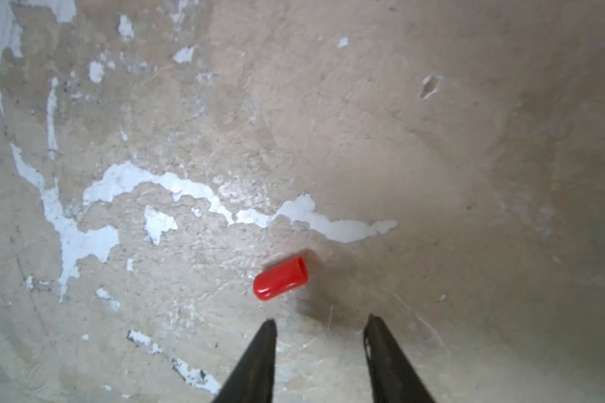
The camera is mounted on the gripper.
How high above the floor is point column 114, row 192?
0.00 metres
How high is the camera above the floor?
0.11 metres
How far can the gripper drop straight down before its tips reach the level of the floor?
0.02 metres
